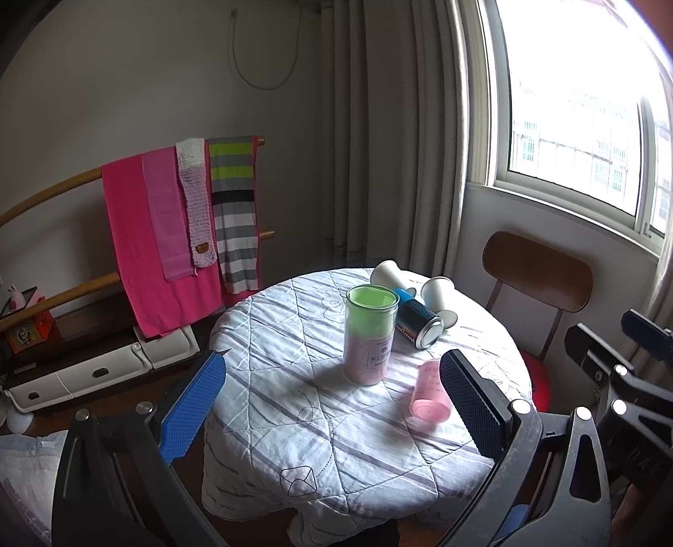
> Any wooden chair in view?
yep
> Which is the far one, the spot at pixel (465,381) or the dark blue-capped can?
the dark blue-capped can
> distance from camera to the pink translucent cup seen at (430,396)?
274mm
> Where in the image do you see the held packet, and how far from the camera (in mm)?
can't see any held packet
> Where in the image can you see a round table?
(320,421)
